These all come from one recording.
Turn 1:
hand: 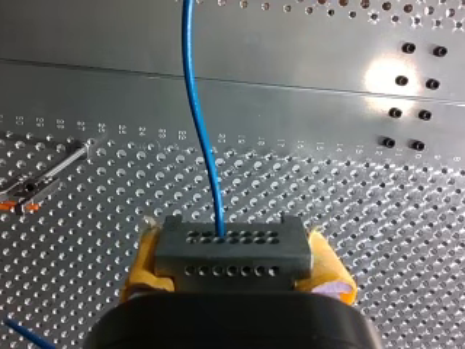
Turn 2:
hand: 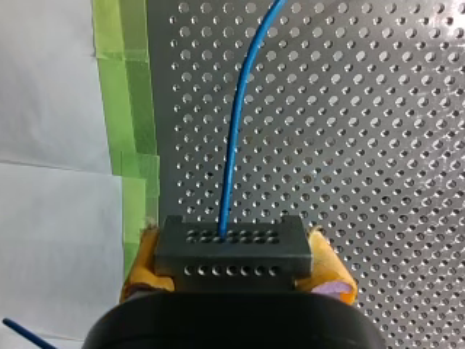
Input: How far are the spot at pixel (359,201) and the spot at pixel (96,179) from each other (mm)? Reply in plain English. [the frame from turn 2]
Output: Straight-line distance, the spot at pixel (359,201) to the spot at pixel (96,179): 277 mm.
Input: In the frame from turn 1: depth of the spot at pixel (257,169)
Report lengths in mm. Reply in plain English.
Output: The camera sees the spot at pixel (257,169) at a depth of 450 mm.
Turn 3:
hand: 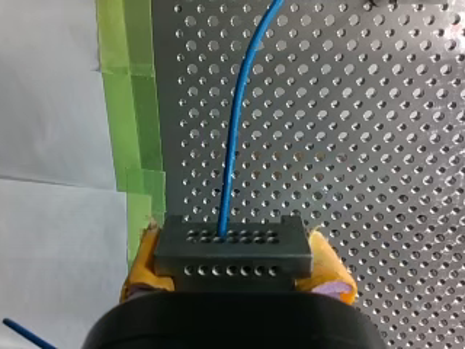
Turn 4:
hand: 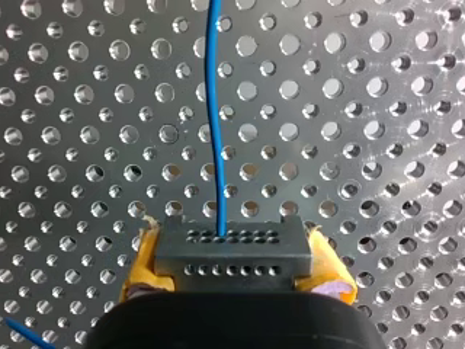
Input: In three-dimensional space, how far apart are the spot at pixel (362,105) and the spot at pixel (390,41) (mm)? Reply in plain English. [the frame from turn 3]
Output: Measured in 3D, the distance from the spot at pixel (362,105) to the spot at pixel (390,41) is 57 mm.
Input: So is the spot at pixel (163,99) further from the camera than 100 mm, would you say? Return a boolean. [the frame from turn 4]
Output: True
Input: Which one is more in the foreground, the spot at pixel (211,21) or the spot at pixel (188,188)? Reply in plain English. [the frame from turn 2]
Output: Of the two, the spot at pixel (211,21) and the spot at pixel (188,188), the one nearest the camera is the spot at pixel (211,21).
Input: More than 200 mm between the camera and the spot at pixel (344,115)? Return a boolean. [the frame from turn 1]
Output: True
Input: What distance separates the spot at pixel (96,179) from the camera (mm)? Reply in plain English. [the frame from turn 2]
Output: The image puts the spot at pixel (96,179) at a depth of 466 mm.
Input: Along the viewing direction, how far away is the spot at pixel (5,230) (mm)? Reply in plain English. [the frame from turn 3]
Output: The distance between the lens and the spot at pixel (5,230) is 489 mm.
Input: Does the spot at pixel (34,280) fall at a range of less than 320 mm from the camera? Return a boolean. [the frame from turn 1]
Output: False
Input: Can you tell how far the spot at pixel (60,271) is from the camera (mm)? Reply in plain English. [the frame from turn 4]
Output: The spot at pixel (60,271) has a depth from the camera of 245 mm.
